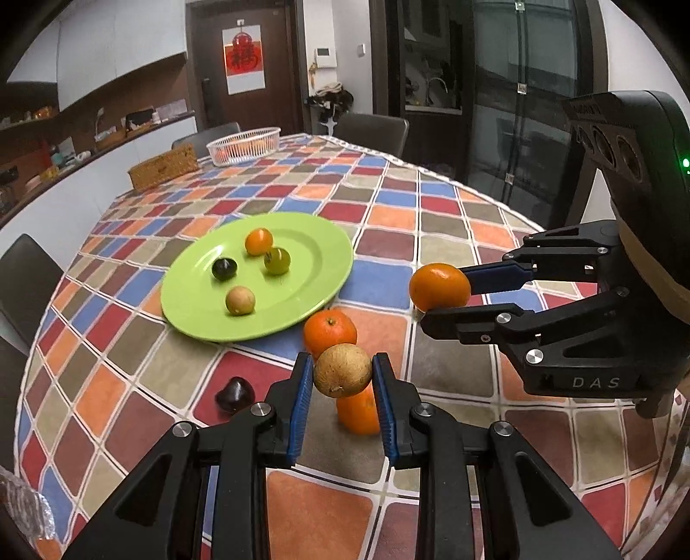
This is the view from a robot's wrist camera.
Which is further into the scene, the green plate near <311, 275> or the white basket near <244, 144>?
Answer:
The white basket.
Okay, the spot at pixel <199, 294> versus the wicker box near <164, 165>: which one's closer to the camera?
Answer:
The spot at pixel <199, 294> is closer to the camera.
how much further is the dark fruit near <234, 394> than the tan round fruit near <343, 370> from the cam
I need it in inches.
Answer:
About 1.8 inches further away.
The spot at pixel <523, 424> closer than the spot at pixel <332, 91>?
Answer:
Yes.
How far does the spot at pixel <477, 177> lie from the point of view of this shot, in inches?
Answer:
It's about 49.8 inches away.
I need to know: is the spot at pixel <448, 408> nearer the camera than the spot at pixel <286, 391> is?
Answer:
No.
